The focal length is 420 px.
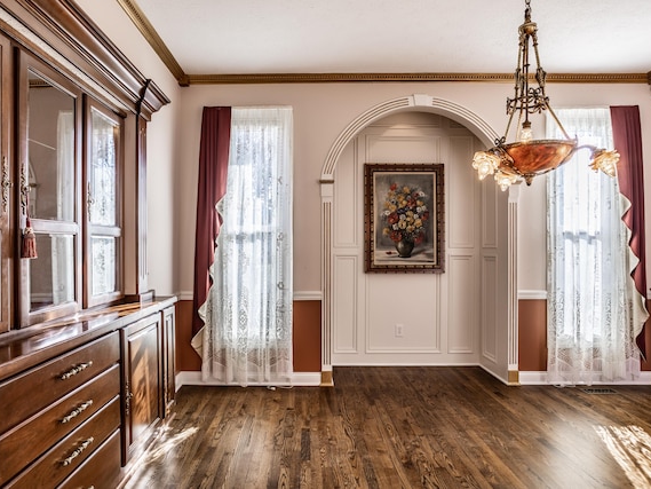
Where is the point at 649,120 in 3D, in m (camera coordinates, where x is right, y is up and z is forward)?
(3.18, 1.21, 4.21)

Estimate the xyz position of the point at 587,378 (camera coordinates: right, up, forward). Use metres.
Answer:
(2.53, -1.29, 4.13)

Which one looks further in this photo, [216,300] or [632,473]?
[216,300]

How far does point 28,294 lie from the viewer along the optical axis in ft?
6.18

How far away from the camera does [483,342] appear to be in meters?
4.75

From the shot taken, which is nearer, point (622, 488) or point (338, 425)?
point (622, 488)

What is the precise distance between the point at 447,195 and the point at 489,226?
0.57 metres

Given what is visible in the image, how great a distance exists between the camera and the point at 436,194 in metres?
4.81

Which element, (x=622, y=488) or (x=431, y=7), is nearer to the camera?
(x=622, y=488)

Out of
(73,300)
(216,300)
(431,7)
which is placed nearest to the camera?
(73,300)

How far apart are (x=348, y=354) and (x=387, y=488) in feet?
8.03

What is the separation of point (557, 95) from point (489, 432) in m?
3.25

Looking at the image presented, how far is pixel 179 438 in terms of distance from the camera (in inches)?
117

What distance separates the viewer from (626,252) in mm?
4095

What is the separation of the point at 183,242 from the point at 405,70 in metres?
2.72

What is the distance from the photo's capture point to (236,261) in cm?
400

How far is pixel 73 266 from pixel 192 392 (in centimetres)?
199

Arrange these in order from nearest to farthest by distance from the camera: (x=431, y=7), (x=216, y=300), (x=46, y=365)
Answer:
(x=46, y=365), (x=431, y=7), (x=216, y=300)

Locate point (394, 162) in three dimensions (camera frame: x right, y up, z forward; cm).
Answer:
(78, 94, 483)

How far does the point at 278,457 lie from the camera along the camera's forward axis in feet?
8.96

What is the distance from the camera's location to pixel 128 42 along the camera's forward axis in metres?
2.95

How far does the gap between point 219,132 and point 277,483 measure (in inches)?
119

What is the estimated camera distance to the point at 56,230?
2.16 meters
